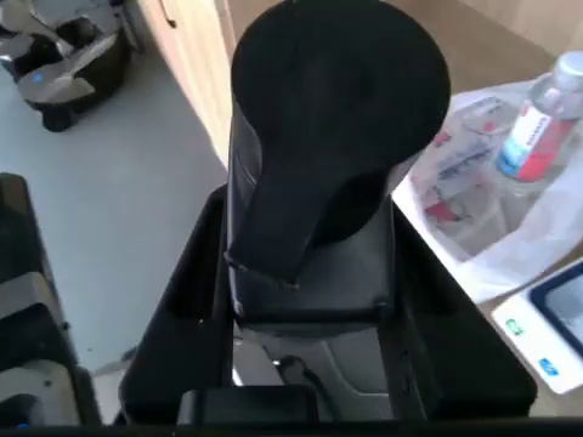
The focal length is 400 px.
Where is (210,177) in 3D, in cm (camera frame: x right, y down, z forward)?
(-31.7, -16.2, 153.3)

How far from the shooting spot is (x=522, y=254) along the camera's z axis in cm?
44.3

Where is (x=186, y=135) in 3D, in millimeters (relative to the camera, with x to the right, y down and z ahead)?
(-454, -362, 1675)

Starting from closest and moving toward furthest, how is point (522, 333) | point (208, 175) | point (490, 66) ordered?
point (522, 333) < point (490, 66) < point (208, 175)

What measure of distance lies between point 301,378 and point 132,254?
729mm

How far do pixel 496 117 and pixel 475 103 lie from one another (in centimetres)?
3.3

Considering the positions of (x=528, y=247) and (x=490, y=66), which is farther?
(x=490, y=66)

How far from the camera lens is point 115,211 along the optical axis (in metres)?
1.489

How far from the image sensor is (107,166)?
63.86 inches

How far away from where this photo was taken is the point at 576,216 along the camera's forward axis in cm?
47.5

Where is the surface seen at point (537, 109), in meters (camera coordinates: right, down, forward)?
(0.259, -0.115, 0.433)

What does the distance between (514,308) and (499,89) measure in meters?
0.299

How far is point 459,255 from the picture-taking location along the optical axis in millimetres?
452

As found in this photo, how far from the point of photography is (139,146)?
1668mm

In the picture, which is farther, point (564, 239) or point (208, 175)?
point (208, 175)

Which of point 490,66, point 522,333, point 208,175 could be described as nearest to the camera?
point 522,333

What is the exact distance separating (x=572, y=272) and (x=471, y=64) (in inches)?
17.09

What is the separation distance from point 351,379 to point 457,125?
0.773m

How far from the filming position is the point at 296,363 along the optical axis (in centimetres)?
112.9

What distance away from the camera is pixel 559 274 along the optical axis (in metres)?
0.440

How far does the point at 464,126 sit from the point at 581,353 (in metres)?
0.316

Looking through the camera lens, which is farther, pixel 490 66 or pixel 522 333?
pixel 490 66

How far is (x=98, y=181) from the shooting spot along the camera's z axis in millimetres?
1584
